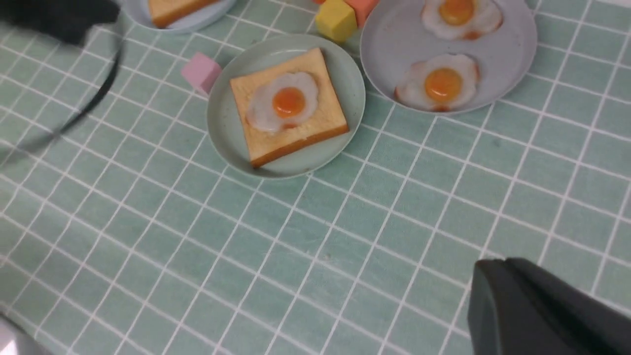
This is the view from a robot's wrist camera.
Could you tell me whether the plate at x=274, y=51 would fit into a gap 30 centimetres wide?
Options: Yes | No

Yes

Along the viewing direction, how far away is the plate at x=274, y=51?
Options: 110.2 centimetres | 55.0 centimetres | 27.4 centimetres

55.0 centimetres

